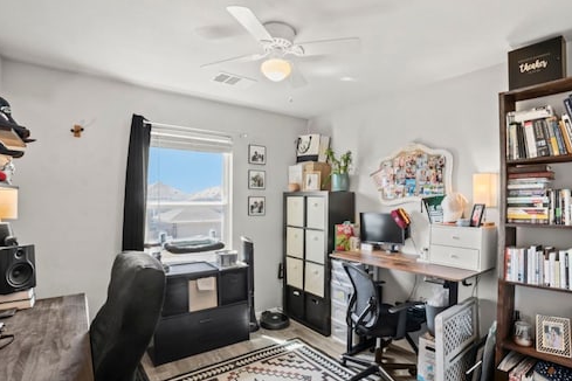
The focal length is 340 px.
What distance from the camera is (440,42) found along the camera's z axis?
7.28ft

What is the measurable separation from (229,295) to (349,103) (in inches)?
93.8

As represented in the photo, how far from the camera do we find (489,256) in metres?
2.50

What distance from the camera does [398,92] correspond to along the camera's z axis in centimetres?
335

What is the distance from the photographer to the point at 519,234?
2364mm

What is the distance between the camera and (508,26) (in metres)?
1.96

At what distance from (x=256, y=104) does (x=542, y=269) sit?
9.94 feet

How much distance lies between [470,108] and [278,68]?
1.74 m

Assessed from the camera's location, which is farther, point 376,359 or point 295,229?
point 295,229

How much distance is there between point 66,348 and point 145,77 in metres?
2.30

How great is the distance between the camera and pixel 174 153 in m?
3.64

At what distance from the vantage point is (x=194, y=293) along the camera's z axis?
3.19m

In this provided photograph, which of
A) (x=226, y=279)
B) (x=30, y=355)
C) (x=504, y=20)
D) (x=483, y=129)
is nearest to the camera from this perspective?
(x=30, y=355)

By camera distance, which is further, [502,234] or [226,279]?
[226,279]

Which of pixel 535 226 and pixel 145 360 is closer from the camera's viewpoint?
pixel 535 226

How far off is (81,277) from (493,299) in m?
3.40

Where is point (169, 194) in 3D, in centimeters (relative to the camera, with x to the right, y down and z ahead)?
(-118, 4, 361)

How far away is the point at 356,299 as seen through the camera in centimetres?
264

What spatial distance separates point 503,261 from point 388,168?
57.3 inches

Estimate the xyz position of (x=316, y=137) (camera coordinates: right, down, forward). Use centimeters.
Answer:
(37, -62, 401)

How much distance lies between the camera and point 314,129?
14.4 ft

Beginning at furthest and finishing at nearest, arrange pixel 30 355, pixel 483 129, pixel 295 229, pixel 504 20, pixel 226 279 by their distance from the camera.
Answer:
pixel 295 229
pixel 226 279
pixel 483 129
pixel 504 20
pixel 30 355

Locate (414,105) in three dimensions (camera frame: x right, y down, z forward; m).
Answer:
(1.24, -0.81, 3.20)
